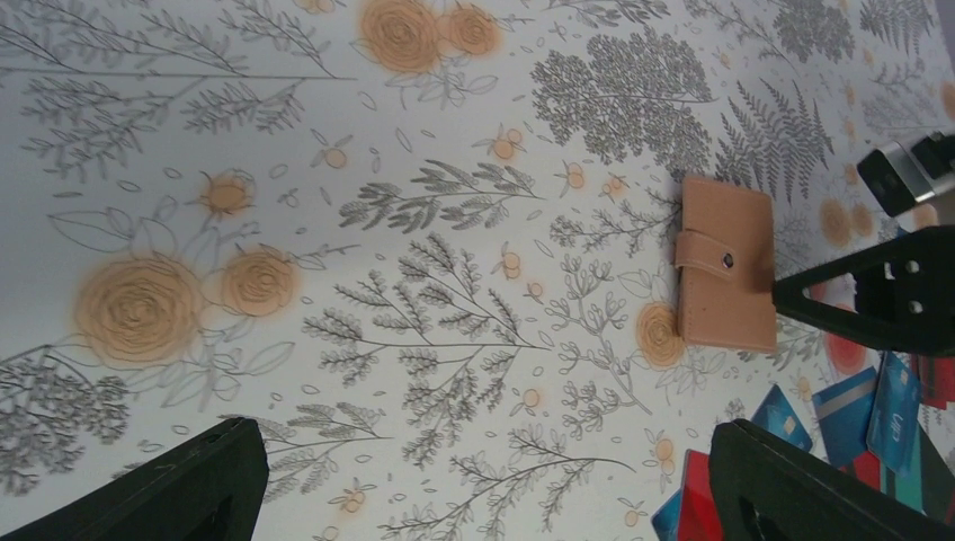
Taking its longest dimension, the card holder at (724, 239) measures about 10 cm.
The card holder at (724, 239) lies at roughly 30 cm from the camera.
